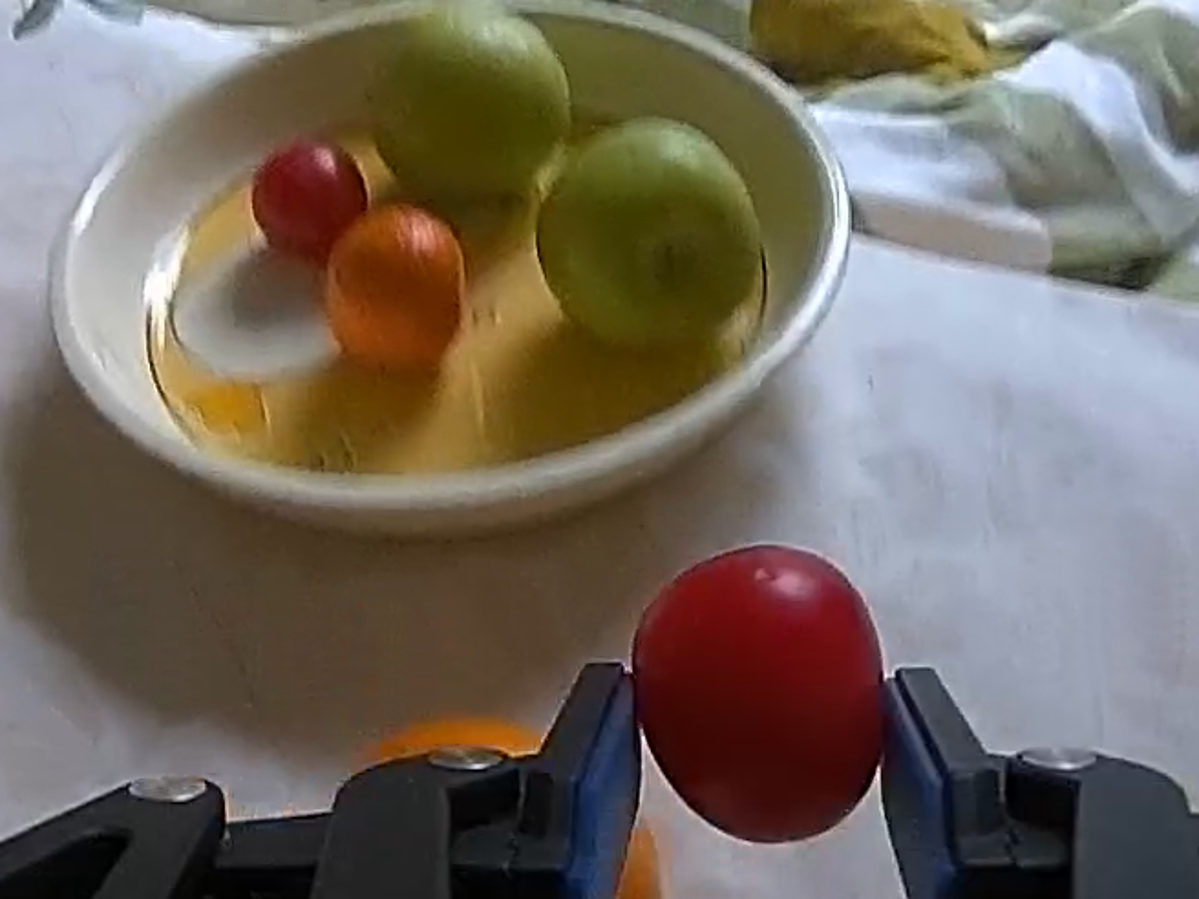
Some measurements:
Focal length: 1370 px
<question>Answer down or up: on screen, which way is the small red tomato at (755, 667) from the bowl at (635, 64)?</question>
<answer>Down</answer>
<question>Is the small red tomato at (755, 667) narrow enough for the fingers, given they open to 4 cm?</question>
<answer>Yes</answer>
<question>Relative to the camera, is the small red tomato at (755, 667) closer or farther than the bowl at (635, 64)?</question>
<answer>Closer</answer>
